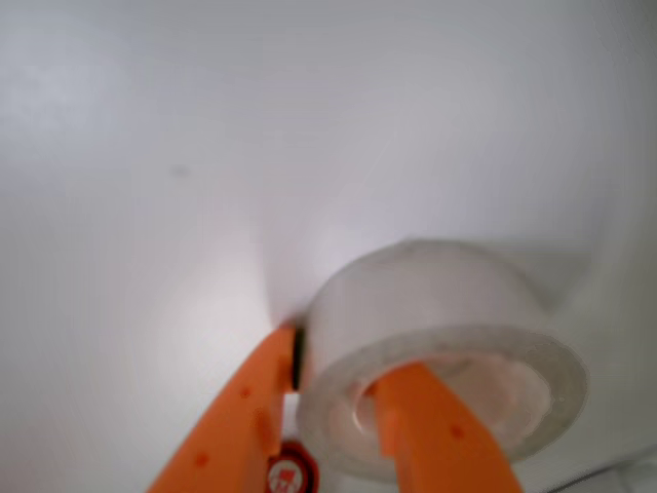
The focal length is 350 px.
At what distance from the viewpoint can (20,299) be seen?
0.062m

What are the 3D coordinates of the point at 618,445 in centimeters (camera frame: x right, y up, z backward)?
(7.9, -5.5, -9.8)

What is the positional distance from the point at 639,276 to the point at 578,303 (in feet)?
0.035

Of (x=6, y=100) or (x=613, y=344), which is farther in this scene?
(x=613, y=344)

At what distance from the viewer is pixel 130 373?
7.4cm

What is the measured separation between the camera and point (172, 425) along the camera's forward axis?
0.281ft

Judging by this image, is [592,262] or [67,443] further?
[67,443]

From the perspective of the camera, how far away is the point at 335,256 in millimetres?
58

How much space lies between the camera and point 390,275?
59mm

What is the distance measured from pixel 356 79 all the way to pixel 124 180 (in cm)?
3.5

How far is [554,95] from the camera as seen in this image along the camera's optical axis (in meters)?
0.044

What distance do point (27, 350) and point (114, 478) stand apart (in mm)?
55

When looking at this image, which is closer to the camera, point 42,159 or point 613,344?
point 42,159

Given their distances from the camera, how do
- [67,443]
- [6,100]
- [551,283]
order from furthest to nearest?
[67,443] → [551,283] → [6,100]

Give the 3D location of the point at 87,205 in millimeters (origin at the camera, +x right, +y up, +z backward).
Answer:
(-37, 7, -52)

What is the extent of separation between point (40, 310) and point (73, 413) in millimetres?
34

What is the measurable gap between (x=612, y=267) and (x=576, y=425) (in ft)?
0.174

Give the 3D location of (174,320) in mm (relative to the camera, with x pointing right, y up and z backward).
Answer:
(-31, -13, -66)

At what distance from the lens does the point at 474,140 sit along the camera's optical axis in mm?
48

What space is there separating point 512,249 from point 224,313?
52 millimetres

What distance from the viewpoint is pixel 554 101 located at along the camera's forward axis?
0.045 metres

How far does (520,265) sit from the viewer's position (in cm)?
6.0

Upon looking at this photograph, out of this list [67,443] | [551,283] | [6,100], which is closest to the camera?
[6,100]
